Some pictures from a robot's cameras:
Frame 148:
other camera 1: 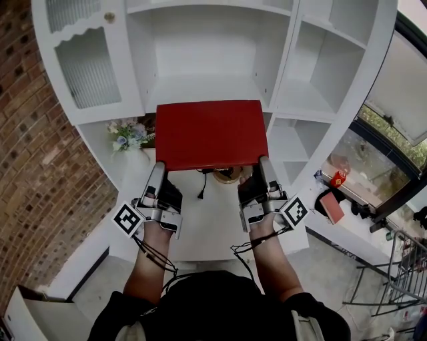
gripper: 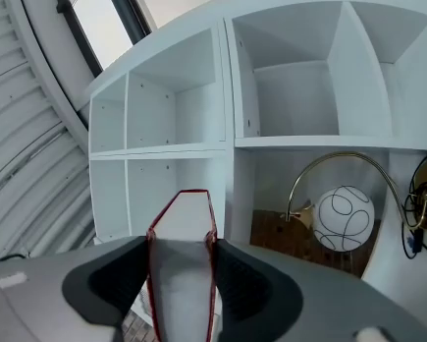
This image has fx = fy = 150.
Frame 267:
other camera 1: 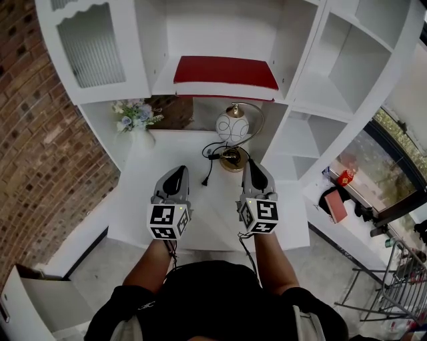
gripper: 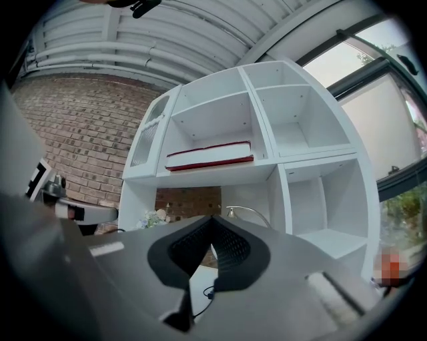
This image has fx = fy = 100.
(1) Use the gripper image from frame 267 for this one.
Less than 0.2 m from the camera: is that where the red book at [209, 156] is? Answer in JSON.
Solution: {"answer": false}
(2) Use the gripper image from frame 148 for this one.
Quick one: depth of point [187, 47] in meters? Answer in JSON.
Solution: {"answer_m": 0.309}
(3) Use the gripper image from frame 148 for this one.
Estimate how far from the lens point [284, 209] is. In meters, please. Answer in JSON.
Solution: {"answer_m": 0.968}
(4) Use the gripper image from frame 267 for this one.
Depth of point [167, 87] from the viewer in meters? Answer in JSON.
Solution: {"answer_m": 1.085}
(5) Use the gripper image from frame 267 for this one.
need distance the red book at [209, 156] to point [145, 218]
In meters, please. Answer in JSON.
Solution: {"answer_m": 0.561}
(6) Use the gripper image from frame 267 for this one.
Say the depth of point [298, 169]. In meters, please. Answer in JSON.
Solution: {"answer_m": 0.218}
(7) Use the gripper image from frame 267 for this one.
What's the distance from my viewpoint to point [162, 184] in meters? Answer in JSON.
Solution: {"answer_m": 0.508}
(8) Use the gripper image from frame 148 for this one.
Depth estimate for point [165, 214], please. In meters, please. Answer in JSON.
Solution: {"answer_m": 0.113}
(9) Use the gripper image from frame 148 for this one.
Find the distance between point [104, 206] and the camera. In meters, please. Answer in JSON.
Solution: {"answer_m": 0.586}
